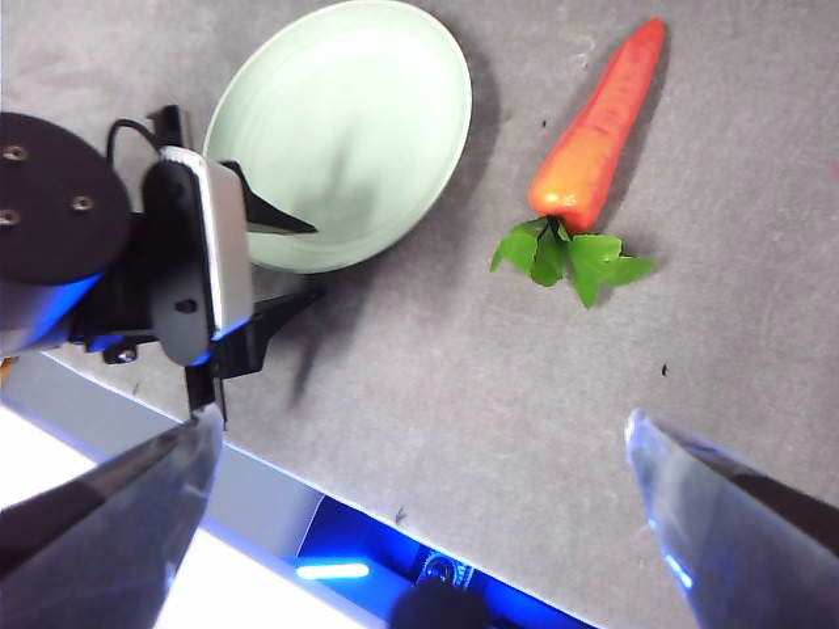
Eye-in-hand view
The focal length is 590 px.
Should the camera pan right to bring the carrot located at [595, 131] to the centre of the shot? Format: JSON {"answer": "yes"}
Would it be wrong to say the carrot located at [595, 131] is in the right half of the picture? Format: JSON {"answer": "no"}
